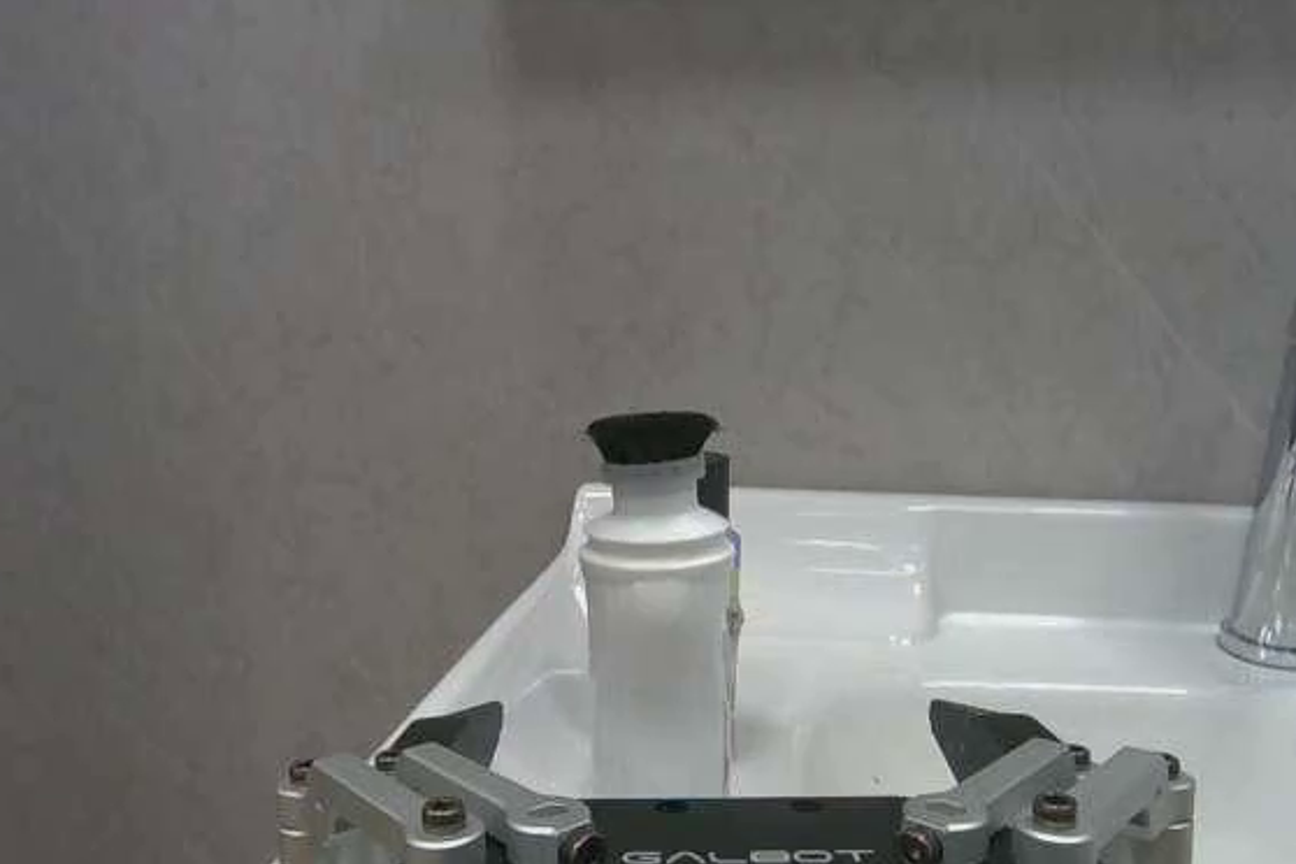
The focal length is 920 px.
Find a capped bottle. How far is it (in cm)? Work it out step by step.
Position in the image: (660, 614)
Edge pixels: (584, 603), (739, 603)
Size in pixels = 739 - 584 = 155 px
True size ≈ 4.0 cm
Depth = focal length * true size / size in pixels = 920 * 4.0 / 155 = 23.7 cm
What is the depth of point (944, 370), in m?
0.548
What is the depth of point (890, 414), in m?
0.557
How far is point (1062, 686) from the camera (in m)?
0.457
